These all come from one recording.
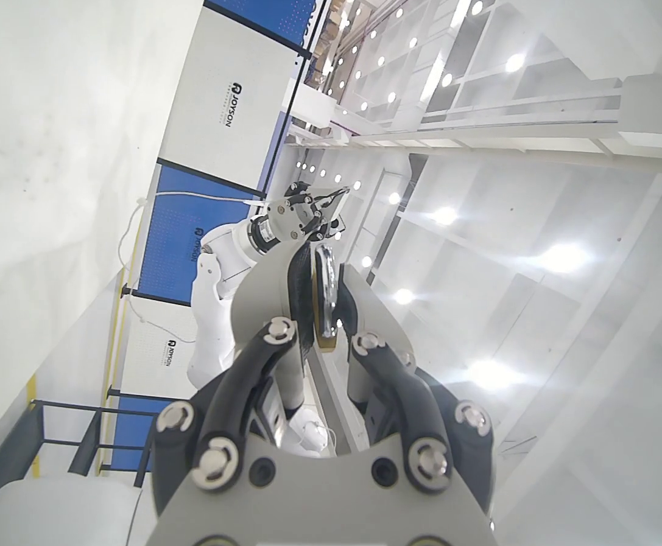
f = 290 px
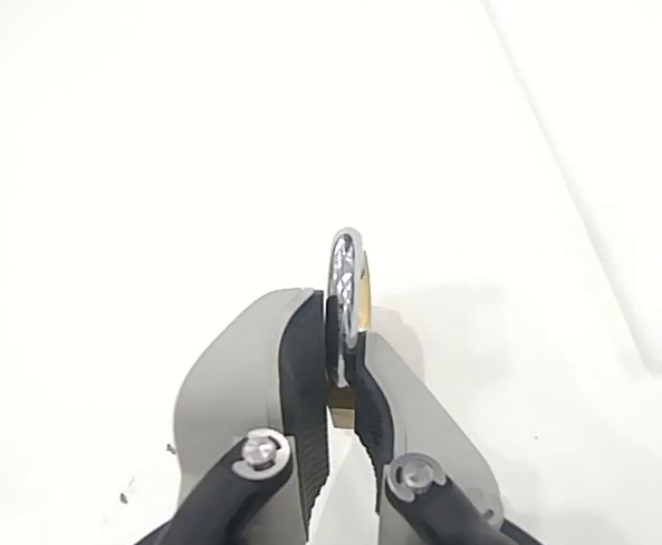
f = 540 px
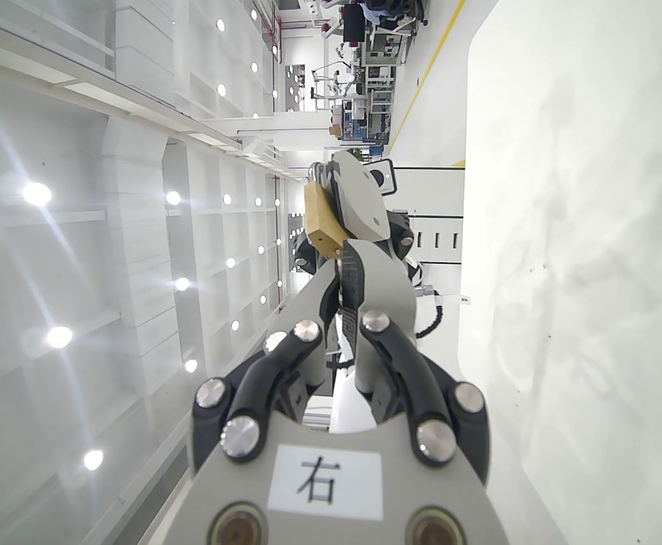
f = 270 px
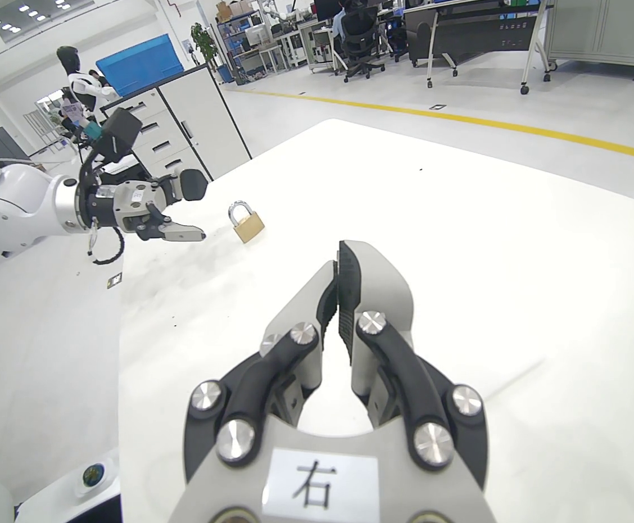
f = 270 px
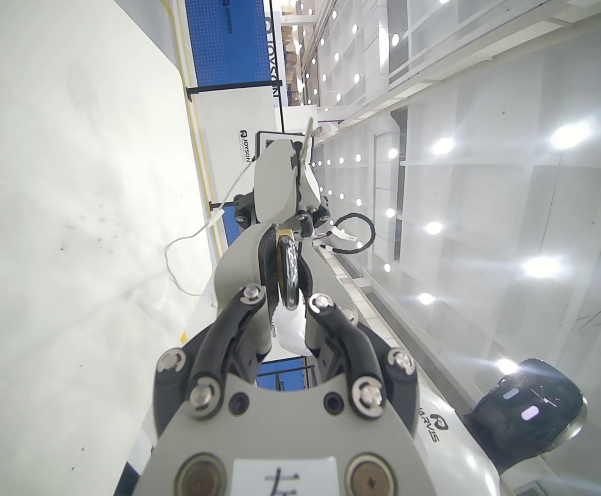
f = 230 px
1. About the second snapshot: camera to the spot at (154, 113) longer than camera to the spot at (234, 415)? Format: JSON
{"result": true}
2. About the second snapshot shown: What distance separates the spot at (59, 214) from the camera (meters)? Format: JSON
{"result_m": 0.25}
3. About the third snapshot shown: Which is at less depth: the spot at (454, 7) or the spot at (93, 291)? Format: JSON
{"result": "spot at (454, 7)"}
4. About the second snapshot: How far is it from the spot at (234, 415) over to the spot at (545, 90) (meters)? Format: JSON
{"result_m": 0.18}
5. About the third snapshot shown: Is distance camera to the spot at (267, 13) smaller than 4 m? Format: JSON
{"result": false}
